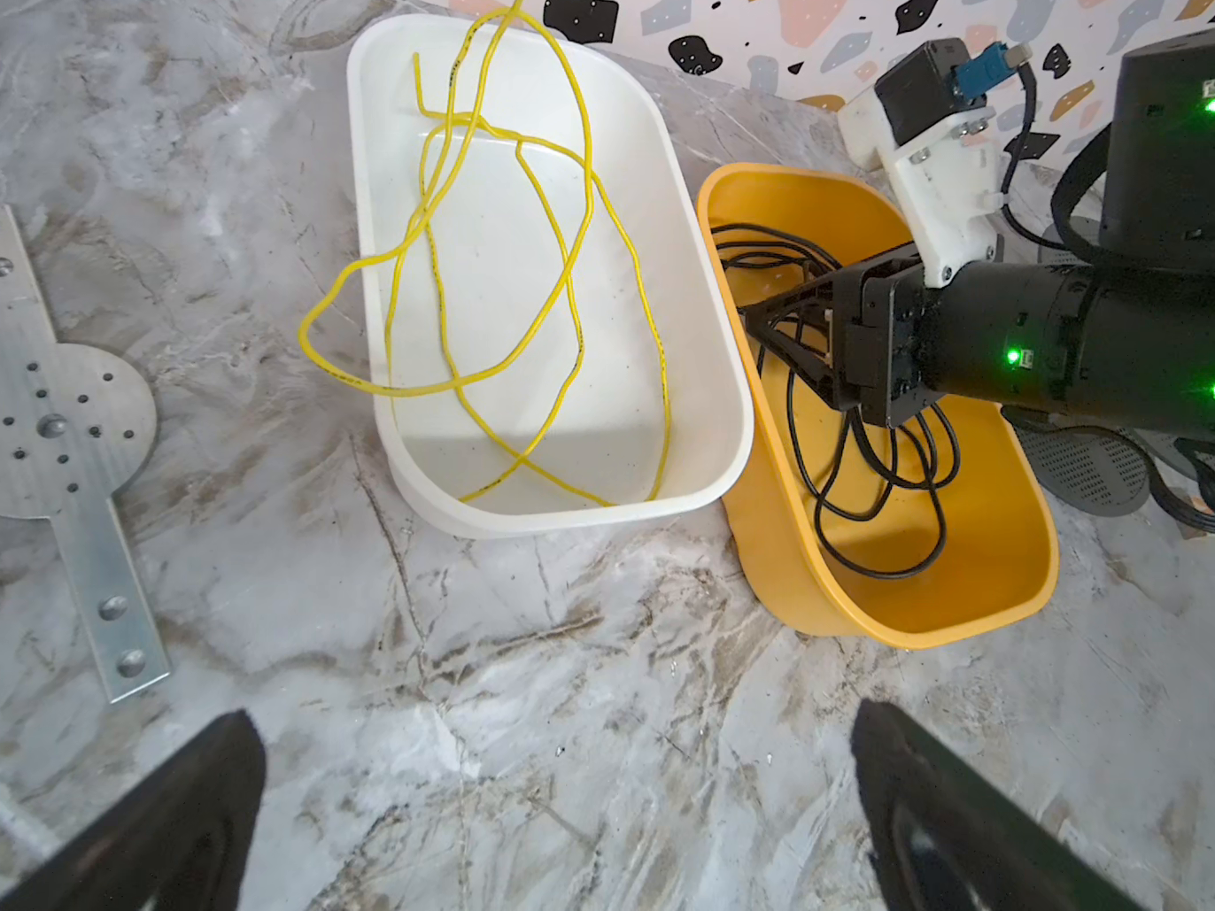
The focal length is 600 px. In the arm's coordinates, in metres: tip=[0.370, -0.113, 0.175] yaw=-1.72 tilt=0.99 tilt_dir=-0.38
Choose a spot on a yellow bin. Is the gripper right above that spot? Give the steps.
Yellow bin: pixel (987, 584)
Spot straight below the gripper: (413, 750)
Error right in the picture ≈ 0.279 m
Error up in the picture ≈ 0.067 m
Picture right, in the arm's axes = (cos(yaw), sin(yaw)) = (cos(-1.72), sin(-1.72)) = (-0.149, -0.989)
Picture up, in the arm's axes = (-sin(yaw), cos(yaw)) = (0.989, -0.149)
Move = error right × picture right + error up × picture up = 0.279 × (-0.149, -0.989) + 0.067 × (0.989, -0.149) = (0.025, -0.286) m
New position = tip + move = (0.370, -0.113) + (0.025, -0.286) = (0.395, -0.399) m
Distance to move = √(0.025² + (-0.286)²) = 0.287 m
Lined up (within 0.02 m)? 0.287 ≥ 0.02, so no
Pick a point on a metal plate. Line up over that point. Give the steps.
Metal plate: pixel (49, 426)
Spot straight below the gripper: (413, 750)
Error right in the picture ≈ -0.149 m
Error up in the picture ≈ 0.104 m
Picture right, in the arm's axes = (cos(yaw), sin(yaw)) = (cos(-1.72), sin(-1.72)) = (-0.149, -0.989)
Picture up, in the arm's axes = (-sin(yaw), cos(yaw)) = (0.989, -0.149)
Move = error right × picture right + error up × picture up = -0.149 × (-0.149, -0.989) + 0.104 × (0.989, -0.149) = (0.125, 0.132) m
New position = tip + move = (0.370, -0.113) + (0.125, 0.132) = (0.495, 0.019) m
Distance to move = √(0.125² + 0.132²) = 0.182 m
Lined up before the move (within 0.02 m)? 0.182 ≥ 0.02, so no
